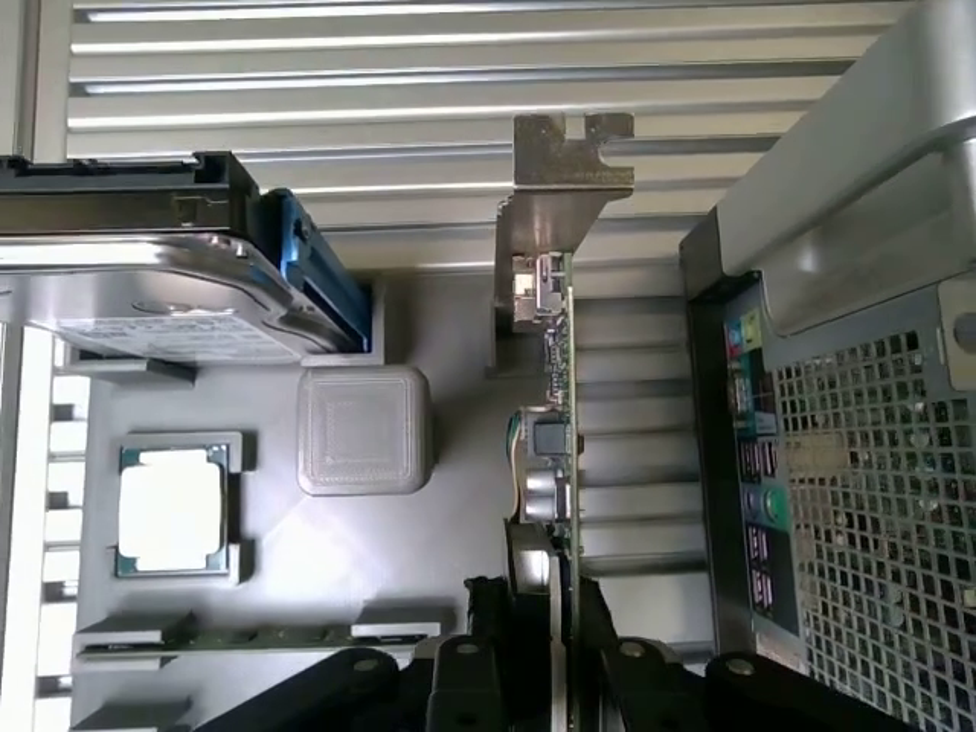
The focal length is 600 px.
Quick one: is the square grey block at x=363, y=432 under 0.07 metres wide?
Yes.
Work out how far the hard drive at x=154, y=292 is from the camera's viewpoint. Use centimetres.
~15.2 centimetres.
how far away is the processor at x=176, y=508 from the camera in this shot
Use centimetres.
~25.1 centimetres.
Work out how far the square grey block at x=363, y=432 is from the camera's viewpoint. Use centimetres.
~13.2 centimetres.
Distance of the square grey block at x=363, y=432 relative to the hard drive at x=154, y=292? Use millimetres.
~70 millimetres.
